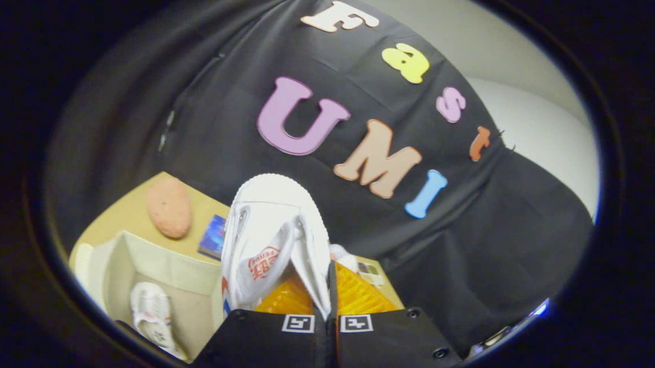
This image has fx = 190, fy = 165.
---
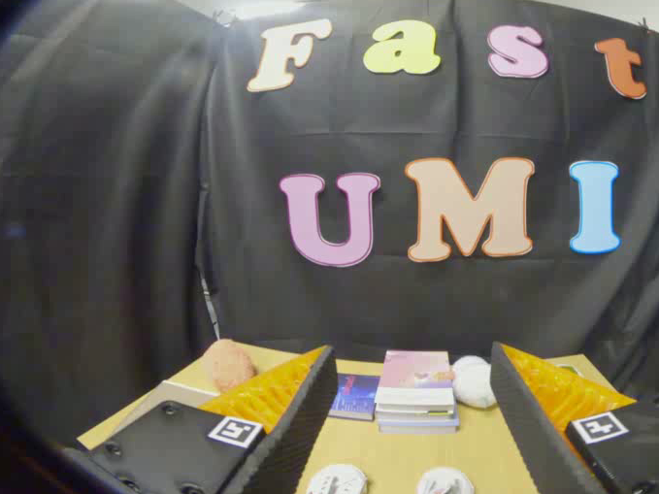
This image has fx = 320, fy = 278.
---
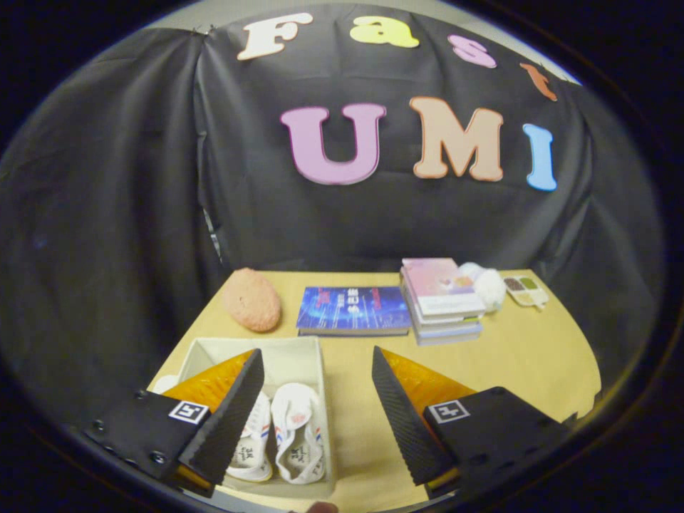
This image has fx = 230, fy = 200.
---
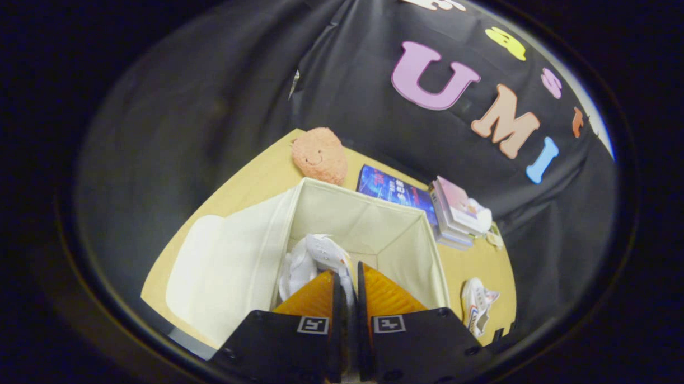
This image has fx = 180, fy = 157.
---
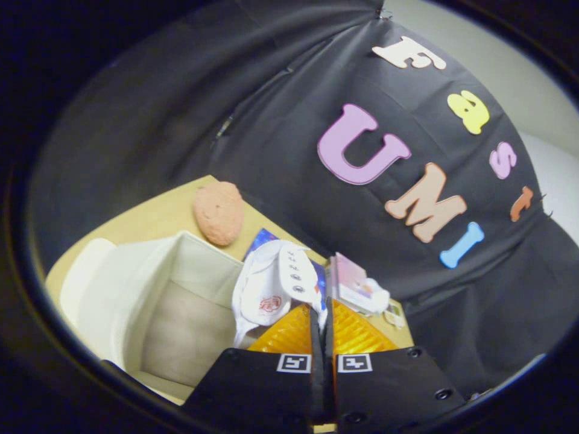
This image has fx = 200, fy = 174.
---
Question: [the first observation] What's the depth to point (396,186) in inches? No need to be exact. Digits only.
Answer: 35

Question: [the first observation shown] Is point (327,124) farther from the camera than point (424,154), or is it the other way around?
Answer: point (424,154)

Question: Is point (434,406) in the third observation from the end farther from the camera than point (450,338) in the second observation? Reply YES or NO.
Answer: NO

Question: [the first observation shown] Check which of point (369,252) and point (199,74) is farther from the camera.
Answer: point (369,252)

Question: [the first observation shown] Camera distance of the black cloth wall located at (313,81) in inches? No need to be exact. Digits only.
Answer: 25

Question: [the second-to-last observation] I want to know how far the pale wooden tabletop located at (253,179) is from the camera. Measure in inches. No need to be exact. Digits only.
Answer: 16

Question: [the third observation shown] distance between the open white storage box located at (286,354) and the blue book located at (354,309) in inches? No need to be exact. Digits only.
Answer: 10

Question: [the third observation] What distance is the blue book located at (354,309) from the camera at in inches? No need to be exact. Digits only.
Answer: 21

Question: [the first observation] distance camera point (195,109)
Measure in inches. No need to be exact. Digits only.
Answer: 22

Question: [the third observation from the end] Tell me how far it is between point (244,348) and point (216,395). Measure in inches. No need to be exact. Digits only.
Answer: 10

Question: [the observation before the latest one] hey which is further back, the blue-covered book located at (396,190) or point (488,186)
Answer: point (488,186)

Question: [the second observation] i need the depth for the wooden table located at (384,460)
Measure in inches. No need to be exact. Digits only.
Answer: 18

